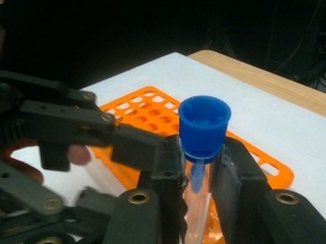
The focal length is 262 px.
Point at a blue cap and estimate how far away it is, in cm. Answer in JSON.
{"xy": [205, 129], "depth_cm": 6.8}
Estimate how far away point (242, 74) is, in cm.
53.9
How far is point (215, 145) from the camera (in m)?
0.074
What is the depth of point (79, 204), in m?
0.087
